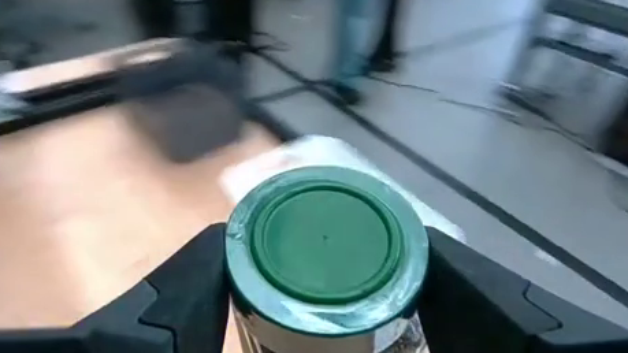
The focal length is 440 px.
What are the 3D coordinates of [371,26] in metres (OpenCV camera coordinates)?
(0.327, -0.866, 2.561)

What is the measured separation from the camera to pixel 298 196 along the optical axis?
10.1 cm

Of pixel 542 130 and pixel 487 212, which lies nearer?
pixel 487 212

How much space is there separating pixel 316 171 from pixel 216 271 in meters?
0.037

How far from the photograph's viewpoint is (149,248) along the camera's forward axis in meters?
0.457

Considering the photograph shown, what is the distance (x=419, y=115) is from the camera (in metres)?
2.371

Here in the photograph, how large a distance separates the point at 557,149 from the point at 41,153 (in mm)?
2235

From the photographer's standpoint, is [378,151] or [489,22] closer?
[378,151]

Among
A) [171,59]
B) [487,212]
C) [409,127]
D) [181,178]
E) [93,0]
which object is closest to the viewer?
[181,178]

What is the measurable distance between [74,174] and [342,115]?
187.1 centimetres

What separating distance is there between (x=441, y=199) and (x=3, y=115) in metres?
1.597

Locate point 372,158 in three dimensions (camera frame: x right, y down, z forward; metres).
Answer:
(0.263, -0.085, 2.039)

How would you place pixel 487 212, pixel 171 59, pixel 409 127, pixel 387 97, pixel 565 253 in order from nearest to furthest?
pixel 171 59 < pixel 565 253 < pixel 487 212 < pixel 409 127 < pixel 387 97

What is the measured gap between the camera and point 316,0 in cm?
368.6

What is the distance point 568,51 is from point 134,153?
8.943ft

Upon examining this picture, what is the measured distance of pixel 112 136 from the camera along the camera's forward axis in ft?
1.978

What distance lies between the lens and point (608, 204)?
1899 millimetres

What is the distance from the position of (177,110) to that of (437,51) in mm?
2709

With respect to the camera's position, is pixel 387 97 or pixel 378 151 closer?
pixel 378 151

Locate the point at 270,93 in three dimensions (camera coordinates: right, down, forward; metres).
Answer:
(-0.248, -0.461, 2.445)

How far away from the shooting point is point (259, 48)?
2892 mm

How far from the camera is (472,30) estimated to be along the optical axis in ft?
10.989

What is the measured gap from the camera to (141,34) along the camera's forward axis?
2.371m
